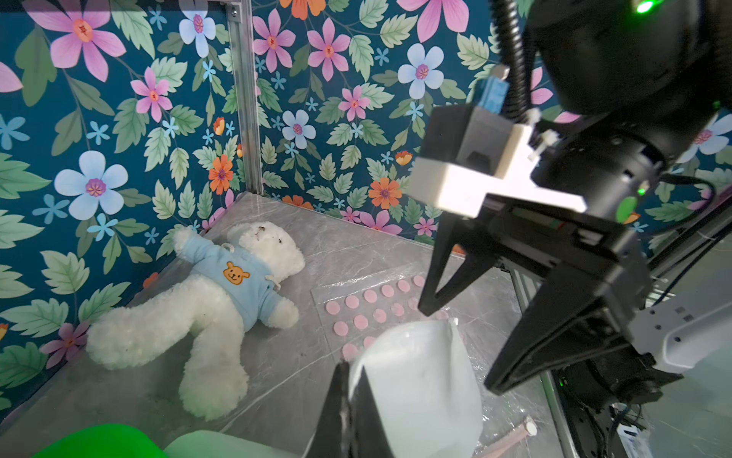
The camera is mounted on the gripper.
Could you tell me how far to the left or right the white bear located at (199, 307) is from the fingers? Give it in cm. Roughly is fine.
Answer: Should be 21 centimeters to the left.
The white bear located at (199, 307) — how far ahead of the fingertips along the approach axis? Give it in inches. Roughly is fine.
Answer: That'd be 8 inches.
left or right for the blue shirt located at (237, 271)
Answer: Left for the blue shirt located at (237, 271).
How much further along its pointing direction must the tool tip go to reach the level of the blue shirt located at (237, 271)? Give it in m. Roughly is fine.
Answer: 0.27 meters in the pointing direction.
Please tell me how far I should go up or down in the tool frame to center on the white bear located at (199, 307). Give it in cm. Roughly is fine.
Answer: The up/down offset of the white bear located at (199, 307) from the tool axis, in the gripper's frame, is 16 centimeters down.
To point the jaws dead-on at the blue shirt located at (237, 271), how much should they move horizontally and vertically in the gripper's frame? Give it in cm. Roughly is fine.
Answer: Move the gripper 18 centimeters to the left and 15 centimeters down.
